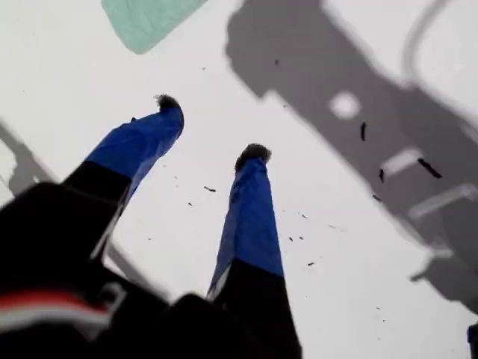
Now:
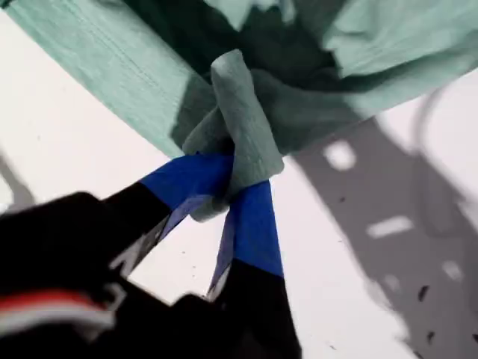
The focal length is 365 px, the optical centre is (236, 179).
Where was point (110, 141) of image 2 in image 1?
[79, 67]
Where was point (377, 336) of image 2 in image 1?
[338, 190]
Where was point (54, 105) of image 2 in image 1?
[28, 48]
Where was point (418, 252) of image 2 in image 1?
[348, 78]
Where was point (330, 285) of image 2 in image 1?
[286, 149]
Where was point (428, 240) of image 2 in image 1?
[353, 61]
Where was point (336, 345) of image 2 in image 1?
[307, 216]
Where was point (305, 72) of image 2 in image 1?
out of view
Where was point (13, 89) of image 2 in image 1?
out of view
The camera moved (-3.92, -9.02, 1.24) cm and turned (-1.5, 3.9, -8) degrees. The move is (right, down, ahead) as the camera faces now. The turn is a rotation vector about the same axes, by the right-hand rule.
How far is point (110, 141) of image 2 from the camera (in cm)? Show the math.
Match in image 1: (79, 67)
Lens distortion: small
With the camera's turn undone = (79, 67) rotated by (1.5, -3.9, 8) degrees = (66, 29)
Shift in y = 29 − 141 = -112 px
Pixels from centre = 29 − 179 = -150 px
Depth = (focal length × move down − pixels from centre × move ahead) / shift = (365 × (-9.02) − (-150) × 1.24) / (-112) = (-3292.3 − (-186)) / (-112) = -3106.3 / (-112) = 27.7 cm
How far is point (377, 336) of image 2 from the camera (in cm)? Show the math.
Match in image 1: (338, 190)
Lens distortion: small
With the camera's turn undone = (338, 190) rotated by (1.5, -3.9, 8) degrees = (310, 192)
Shift in y = 192 − 336 = -144 px
Pixels from centre = 192 − 179 = 13 px
Depth = (focal length × move down − pixels from centre × move ahead) / shift = (365 × (-9.02) − 13 × 1.24) / (-144) = (-3292.3 − 16.12) / (-144) = -3308.42 / (-144) = 23.0 cm
